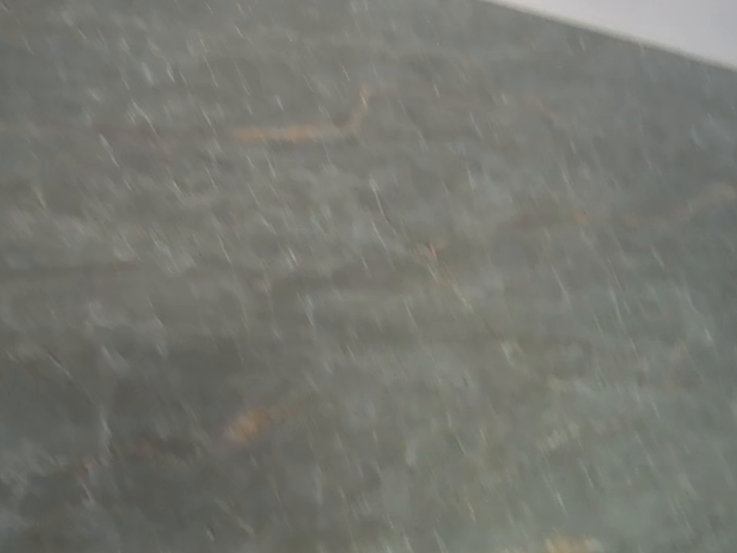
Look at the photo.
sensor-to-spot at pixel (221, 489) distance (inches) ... 8.3
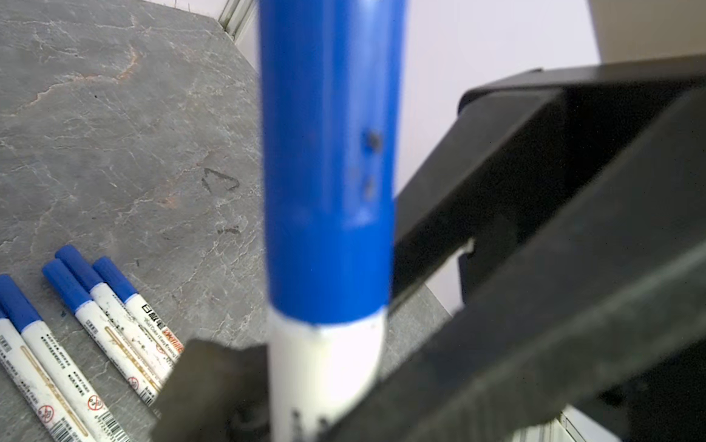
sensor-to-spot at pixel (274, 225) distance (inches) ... 1.8
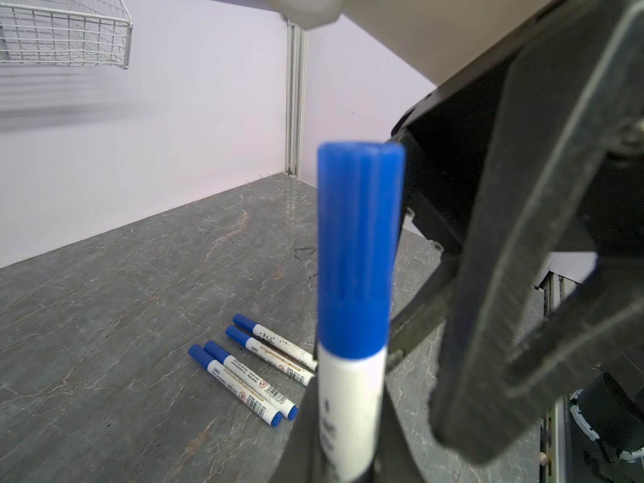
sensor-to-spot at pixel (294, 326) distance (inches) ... 15.4
